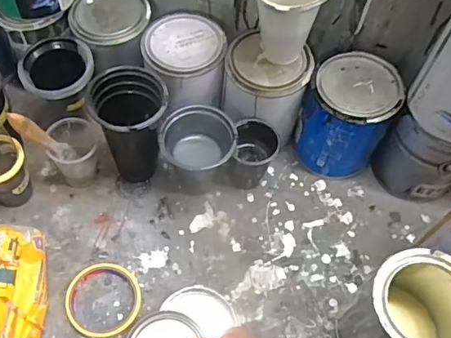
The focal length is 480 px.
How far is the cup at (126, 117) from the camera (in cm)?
62.0
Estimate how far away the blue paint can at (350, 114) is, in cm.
63.0
